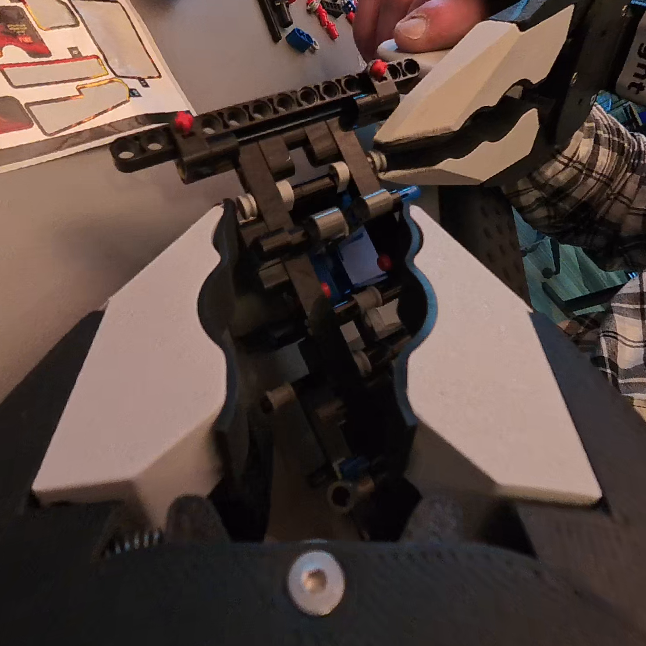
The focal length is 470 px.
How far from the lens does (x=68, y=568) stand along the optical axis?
5.8cm

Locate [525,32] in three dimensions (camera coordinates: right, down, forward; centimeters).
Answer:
(7.0, -10.2, 15.0)

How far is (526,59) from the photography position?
0.159 metres

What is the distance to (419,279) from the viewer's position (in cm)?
10.0

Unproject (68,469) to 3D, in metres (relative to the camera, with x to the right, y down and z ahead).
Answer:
(-0.035, 0.019, 0.067)

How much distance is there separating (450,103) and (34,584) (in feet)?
0.508

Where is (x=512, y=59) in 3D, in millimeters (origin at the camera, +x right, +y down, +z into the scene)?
(67, -94, 153)

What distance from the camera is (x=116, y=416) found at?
0.074 metres

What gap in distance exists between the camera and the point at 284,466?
0.555 feet

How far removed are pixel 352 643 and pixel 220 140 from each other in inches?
4.55

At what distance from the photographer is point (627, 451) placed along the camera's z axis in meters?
0.070

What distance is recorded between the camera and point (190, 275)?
0.100 meters

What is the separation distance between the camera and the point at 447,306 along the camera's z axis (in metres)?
0.093

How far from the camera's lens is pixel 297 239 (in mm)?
130
